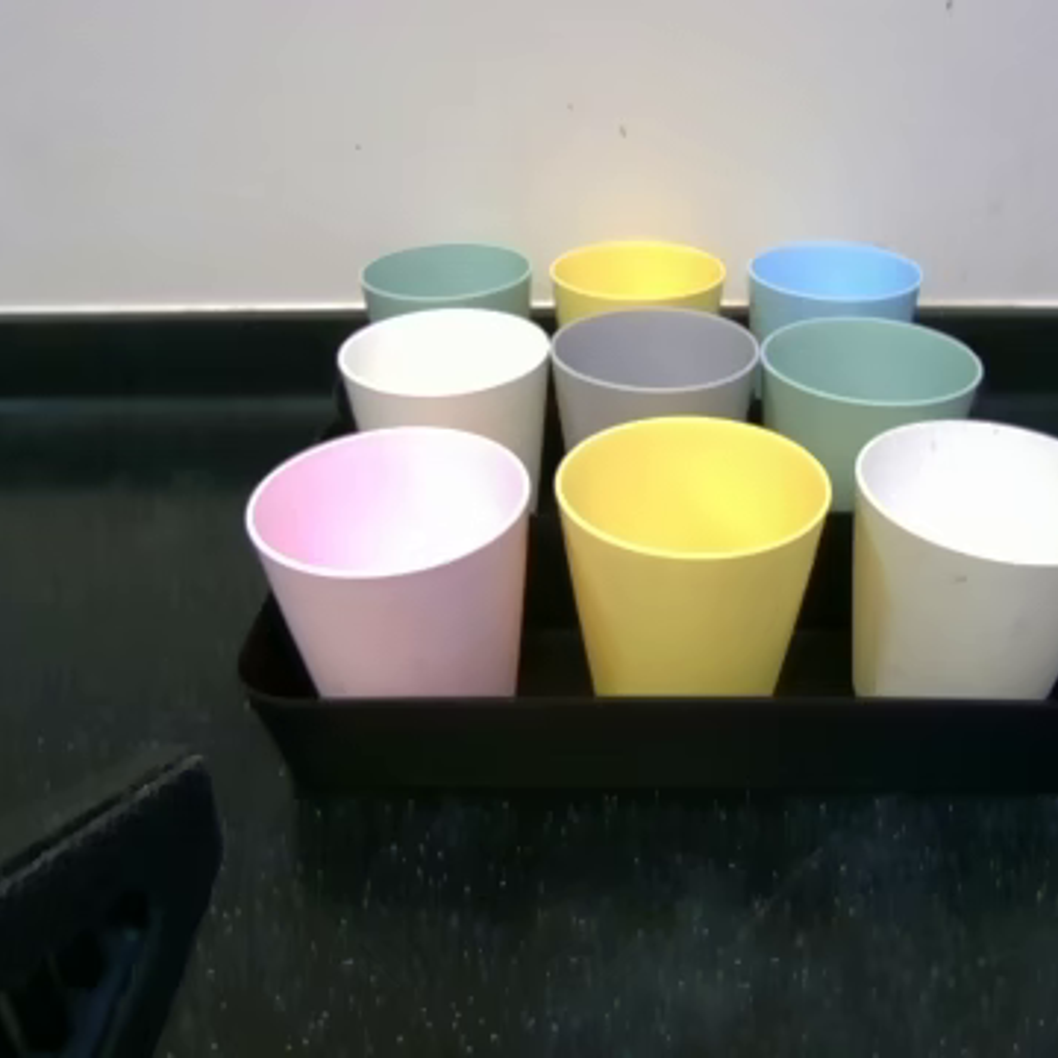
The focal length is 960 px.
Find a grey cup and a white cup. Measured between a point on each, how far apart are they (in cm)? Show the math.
Grey cup: pixel (648, 362), depth ≈ 36.7 cm
White cup: pixel (994, 512), depth ≈ 28.8 cm
Difference in the image plane ≈ 11.8 cm
Depth difference = 36.7 − 28.8 = 7.9 cm
Straight-line distance = √(difference in the image plane² + depth difference²) = √(11.8² + 7.9²) = 14.2 cm
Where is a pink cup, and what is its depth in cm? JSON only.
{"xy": [386, 515], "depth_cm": 29.4}
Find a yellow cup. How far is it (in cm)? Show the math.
Position in the image: (692, 495)
Edges: (693, 418), (693, 695)
Size in the image = 695 − 418 = 277 px
Real size ≈ 8.5 cm
Distance from the camera = focal length × real size ÷ size in the image = 960 × 8.5 ÷ 277 = 29.5 cm
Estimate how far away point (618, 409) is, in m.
0.317
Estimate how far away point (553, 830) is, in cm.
27.1
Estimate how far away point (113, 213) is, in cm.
45.2
